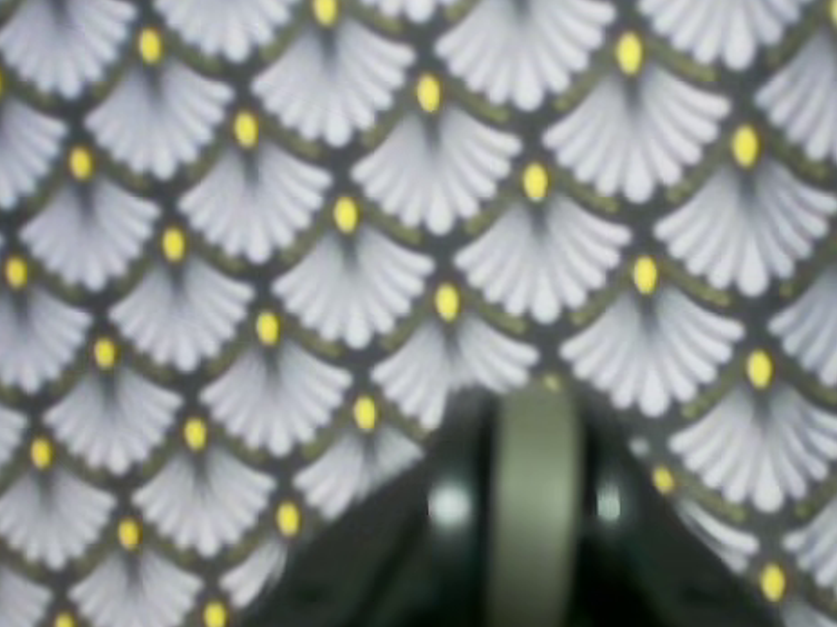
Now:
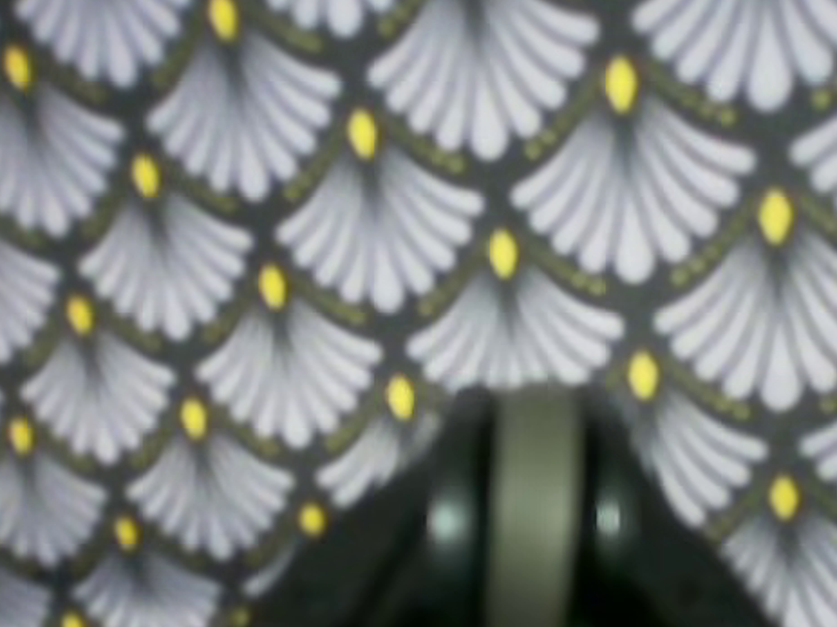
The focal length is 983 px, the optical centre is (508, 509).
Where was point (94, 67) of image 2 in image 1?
[165, 355]
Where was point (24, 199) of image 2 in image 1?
[95, 445]
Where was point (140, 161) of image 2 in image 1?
[193, 422]
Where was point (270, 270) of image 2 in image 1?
[288, 506]
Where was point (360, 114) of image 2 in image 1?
[366, 399]
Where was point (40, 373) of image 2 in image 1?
[88, 578]
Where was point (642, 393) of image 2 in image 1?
hidden
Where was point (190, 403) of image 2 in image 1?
[213, 605]
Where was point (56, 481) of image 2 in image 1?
out of view
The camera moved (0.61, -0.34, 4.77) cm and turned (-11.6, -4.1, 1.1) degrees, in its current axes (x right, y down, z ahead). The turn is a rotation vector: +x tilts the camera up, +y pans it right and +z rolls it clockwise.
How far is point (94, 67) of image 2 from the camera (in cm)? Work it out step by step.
Same point in image 1: (165, 355)
Lens distortion: small
Without the rotation = (165, 355) rotated by (11.6, 4.1, -1.1) degrees = (222, 154)
Shift in x = 222 - 94 = 128 px
Pixels from centre = 222 - 508 = -286 px
Depth = (focal length * move right - pixels from centre * move ahead) / shift = (983 * 0.61 - (-286) * 4.77) / 128 = (599.63 - (-1364.22)) / 128 = 1963.85 / 128 = 15.3 cm
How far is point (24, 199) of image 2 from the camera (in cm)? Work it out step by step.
Same point in image 1: (95, 445)
Lens distortion: small
Without the rotation = (95, 445) rotated by (11.6, 4.1, -1.1) degrees = (160, 252)
Shift in x = 160 - 24 = 136 px
Pixels from centre = 160 - 508 = -348 px
Depth = (focal length * move right - pixels from centre * move ahead) / shift = (983 * 0.61 - (-348) * 4.77) / 136 = (599.63 - (-1659.96)) / 136 = 2259.59 / 136 = 16.6 cm
